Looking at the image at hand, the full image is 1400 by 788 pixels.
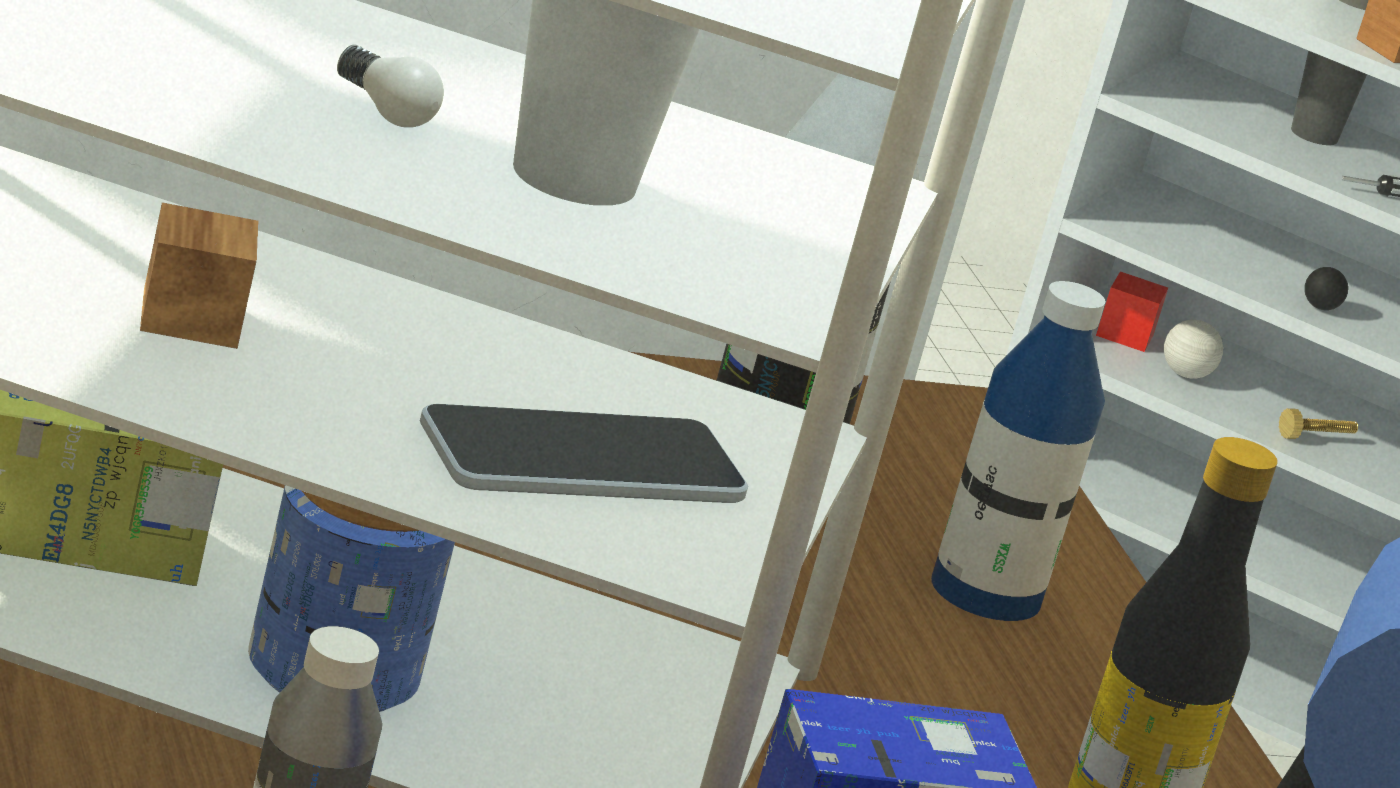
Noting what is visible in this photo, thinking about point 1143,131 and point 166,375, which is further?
point 1143,131

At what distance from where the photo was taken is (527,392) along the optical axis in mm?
2069

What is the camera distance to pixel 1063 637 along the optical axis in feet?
7.497

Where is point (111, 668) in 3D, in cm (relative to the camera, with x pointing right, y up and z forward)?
(-27.2, -12.7, 201.0)

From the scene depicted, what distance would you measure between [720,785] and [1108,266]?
96.45 inches

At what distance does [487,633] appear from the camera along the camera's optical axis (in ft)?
6.975

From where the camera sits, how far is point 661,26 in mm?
1903

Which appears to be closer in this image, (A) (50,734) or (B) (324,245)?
(A) (50,734)

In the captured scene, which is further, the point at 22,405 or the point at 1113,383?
the point at 1113,383

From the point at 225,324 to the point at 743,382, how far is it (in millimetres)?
388

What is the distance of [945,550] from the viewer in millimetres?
2291

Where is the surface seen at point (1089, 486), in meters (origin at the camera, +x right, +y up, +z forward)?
(0.379, -0.090, 4.236)

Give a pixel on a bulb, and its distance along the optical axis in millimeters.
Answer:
(395, 85), 1956 millimeters

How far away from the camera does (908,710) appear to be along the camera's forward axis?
1.811 m

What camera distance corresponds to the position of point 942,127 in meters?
2.052

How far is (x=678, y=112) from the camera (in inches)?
81.64

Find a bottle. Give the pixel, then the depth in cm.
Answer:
(1182,640), 198.5 cm

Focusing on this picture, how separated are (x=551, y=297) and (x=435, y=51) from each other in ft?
1.884

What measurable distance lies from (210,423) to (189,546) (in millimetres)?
142
